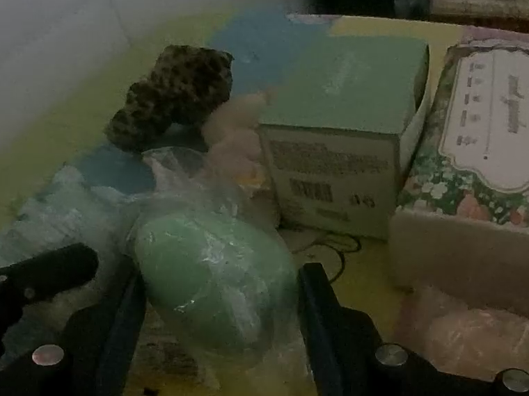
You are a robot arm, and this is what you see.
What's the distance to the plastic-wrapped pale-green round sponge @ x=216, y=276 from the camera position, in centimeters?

about 9.8 centimeters

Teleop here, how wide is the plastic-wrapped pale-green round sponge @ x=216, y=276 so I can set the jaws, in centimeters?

about 4.0 centimeters

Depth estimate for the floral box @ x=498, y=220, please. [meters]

about 0.121 meters

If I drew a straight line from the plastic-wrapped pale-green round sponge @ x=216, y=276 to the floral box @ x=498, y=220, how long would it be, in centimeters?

about 9.6 centimeters

